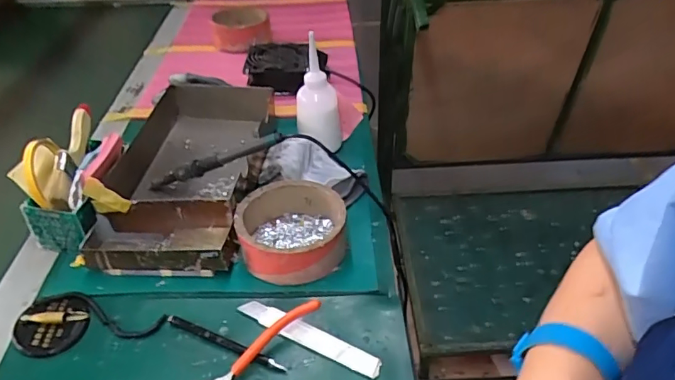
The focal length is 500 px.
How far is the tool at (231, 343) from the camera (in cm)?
49.2
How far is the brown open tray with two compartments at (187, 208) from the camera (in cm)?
66.9
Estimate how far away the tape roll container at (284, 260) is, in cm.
57.7
